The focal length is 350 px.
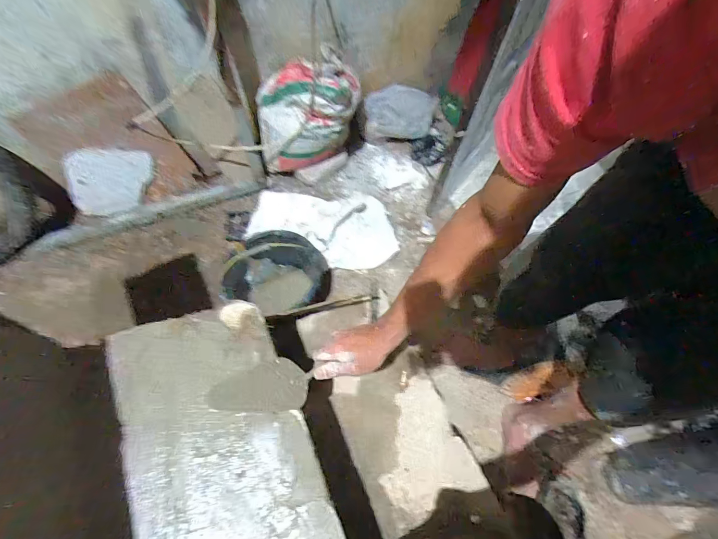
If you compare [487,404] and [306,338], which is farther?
[487,404]

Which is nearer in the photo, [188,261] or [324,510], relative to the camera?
[324,510]

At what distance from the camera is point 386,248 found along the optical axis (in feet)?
4.185

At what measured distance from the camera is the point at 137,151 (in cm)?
119.3

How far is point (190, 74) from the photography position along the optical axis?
3.443ft

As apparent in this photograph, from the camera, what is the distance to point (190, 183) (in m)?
1.364

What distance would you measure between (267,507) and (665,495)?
100.7cm

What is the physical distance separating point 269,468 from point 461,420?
68.8 cm

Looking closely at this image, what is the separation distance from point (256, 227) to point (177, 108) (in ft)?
1.465

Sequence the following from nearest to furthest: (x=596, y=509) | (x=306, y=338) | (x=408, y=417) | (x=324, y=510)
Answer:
(x=324, y=510)
(x=408, y=417)
(x=306, y=338)
(x=596, y=509)

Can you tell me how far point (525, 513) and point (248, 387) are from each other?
857mm

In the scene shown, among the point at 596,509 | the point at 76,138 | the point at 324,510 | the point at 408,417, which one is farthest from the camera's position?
the point at 76,138

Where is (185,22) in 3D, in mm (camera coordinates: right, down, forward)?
(-491, -701, 994)

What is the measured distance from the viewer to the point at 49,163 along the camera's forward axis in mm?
1113

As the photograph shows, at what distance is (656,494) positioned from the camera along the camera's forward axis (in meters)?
0.885

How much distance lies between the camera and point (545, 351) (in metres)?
1.066

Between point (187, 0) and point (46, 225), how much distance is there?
2.865 ft

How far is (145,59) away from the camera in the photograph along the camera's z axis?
1015mm

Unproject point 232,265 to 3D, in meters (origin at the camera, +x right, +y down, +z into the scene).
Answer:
(-0.396, -0.014, 1.094)

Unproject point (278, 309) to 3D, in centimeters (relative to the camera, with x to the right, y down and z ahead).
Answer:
(-26.6, 13.3, 115.7)

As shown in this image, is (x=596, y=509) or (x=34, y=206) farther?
(x=34, y=206)

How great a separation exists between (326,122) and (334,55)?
0.640ft

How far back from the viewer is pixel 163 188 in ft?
4.236
